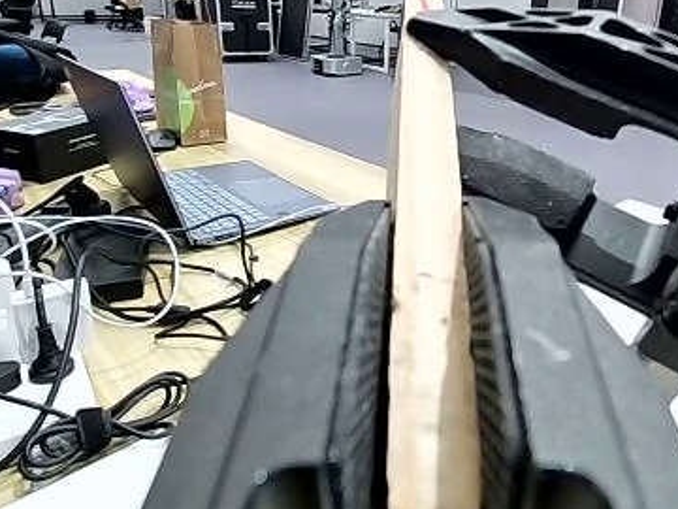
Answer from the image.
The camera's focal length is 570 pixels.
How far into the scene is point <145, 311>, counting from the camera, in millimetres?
approx. 701 mm
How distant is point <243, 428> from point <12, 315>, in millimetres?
approx. 576 mm
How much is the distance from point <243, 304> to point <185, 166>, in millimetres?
approx. 623 mm
